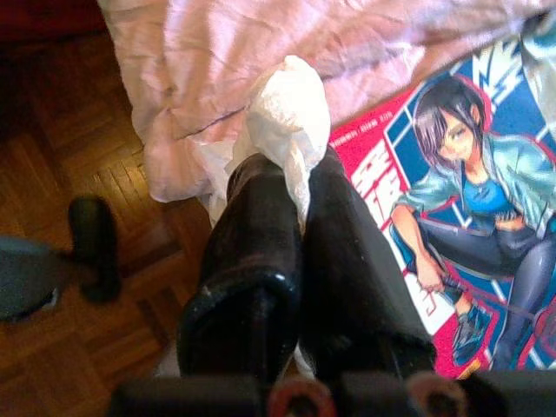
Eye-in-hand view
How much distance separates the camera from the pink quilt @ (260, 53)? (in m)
approximately 0.196 metres
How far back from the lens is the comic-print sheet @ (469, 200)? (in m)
approximately 0.212 metres
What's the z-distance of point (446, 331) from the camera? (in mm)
approximately 217 millimetres
